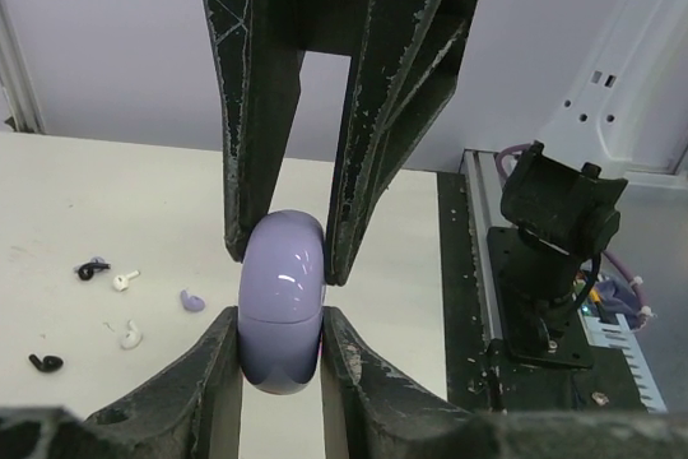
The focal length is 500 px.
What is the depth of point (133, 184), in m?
0.667
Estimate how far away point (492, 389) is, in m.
0.418
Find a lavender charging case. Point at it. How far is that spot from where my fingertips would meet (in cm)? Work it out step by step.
Where the fingertips would meet: pixel (281, 317), depth ≈ 14.9 cm
Lavender charging case: pixel (282, 301), depth ≈ 11.5 cm
Ahead = object depth − fingertip depth = 11.5 − 14.9 = -3.4 cm
Right of the fingertips ≈ 0.1 cm
Down from the fingertips ≈ -0.8 cm
Total distance = √(ahead² + right² + down²) = √((-3.4)² + 0.1² + (-0.8)²) = 3.5 cm
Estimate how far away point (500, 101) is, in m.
0.693
